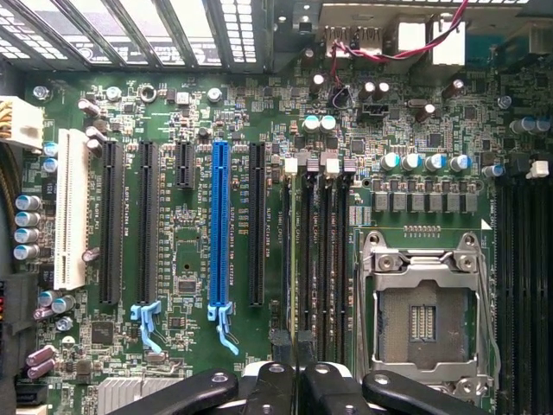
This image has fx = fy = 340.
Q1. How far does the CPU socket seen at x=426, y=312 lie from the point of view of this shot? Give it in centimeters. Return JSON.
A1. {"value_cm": 19.4}

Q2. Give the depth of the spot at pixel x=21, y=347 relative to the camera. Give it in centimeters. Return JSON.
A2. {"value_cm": 17.9}

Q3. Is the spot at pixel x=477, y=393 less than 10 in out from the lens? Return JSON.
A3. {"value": true}

